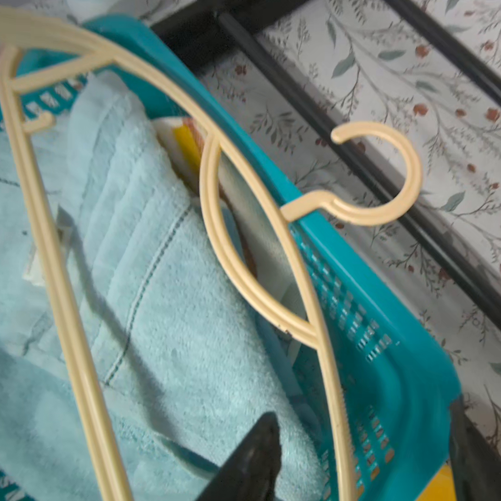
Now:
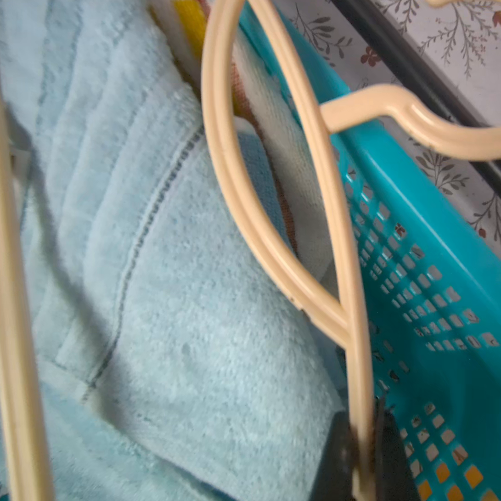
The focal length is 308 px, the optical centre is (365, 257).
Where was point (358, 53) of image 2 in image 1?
[313, 137]
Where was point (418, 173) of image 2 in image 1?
[331, 230]
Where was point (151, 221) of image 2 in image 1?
[154, 268]
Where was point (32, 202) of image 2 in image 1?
[72, 260]
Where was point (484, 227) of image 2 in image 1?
[412, 264]
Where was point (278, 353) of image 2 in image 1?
[236, 351]
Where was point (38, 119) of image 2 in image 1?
[81, 206]
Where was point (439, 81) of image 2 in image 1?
[368, 159]
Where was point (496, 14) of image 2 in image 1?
[415, 108]
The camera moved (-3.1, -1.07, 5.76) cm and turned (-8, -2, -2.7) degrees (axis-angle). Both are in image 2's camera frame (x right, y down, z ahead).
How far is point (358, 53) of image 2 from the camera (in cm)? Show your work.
Match in image 1: (313, 137)
Lens distortion: small, but non-square pixels can throw off triangulation
Estimated depth ≈ 24.3 cm
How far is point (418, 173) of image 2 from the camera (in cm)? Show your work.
Match in image 1: (331, 230)
Lens distortion: small, but non-square pixels can throw off triangulation
Estimated depth ≈ 11.3 cm
